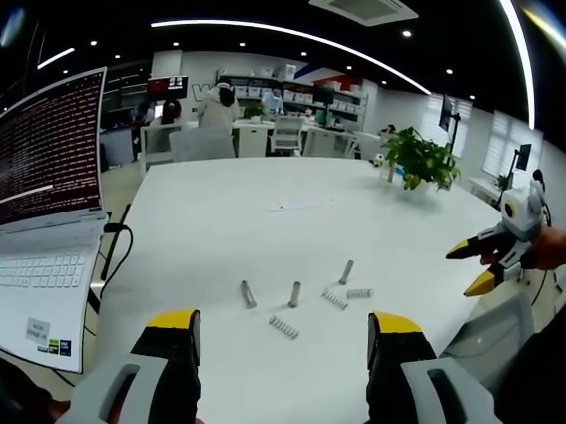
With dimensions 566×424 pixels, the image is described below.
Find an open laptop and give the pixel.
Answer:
(44, 200)

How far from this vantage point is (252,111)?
11.203 ft

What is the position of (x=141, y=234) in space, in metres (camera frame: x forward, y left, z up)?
(0.458, 0.369, -0.057)

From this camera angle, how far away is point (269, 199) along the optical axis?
0.71 metres

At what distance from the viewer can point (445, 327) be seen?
0.929ft

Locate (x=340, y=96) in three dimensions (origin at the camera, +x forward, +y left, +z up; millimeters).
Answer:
(5516, -1717, 3508)

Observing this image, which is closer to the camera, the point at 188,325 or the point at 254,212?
the point at 188,325

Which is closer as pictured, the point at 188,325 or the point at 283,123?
the point at 188,325

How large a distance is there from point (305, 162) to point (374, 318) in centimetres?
116.7

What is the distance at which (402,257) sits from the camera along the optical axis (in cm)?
48.6

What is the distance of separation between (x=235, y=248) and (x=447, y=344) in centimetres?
50.4

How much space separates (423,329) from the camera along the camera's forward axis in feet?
0.95

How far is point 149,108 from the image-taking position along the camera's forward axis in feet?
13.13

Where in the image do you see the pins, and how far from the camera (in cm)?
(295, 294), 32.4 cm

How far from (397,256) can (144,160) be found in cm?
218.1

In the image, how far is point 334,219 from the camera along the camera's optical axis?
2.067 ft

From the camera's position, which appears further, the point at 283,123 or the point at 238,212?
the point at 283,123

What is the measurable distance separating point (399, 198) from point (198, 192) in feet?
2.84

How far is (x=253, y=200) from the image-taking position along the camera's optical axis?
696mm
